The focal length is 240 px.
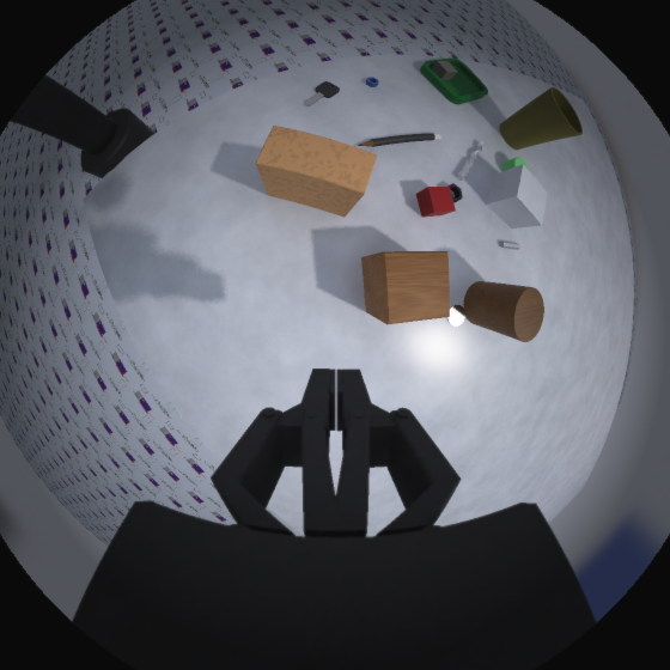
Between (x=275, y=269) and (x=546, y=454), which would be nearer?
(x=275, y=269)

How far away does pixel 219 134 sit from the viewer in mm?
166

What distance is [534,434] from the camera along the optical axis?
34.8cm

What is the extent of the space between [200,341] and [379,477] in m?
0.287

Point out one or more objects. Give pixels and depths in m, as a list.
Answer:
- nut (456,192): 0.209 m
- box (314,170): 0.130 m
- cube (436,201): 0.190 m
- cylinder (505,309): 0.182 m
- key (322,92): 0.164 m
- pen (401,139): 0.185 m

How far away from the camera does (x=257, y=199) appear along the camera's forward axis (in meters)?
0.192

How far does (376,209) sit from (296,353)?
16.0cm

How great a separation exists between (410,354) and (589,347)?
0.494 meters

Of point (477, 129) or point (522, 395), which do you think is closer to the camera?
point (477, 129)

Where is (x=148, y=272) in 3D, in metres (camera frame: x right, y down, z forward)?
(-0.189, -0.064, 0.190)

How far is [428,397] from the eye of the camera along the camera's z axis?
0.271 m

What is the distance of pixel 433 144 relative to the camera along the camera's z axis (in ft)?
0.645

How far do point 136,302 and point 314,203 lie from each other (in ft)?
0.678

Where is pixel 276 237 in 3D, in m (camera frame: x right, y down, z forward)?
(-0.053, -0.089, 0.204)

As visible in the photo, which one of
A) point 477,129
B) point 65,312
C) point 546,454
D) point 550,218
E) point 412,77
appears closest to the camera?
point 412,77

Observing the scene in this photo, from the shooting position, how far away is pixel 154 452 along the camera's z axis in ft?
3.497

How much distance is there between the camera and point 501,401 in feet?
0.979

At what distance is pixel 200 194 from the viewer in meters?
0.181
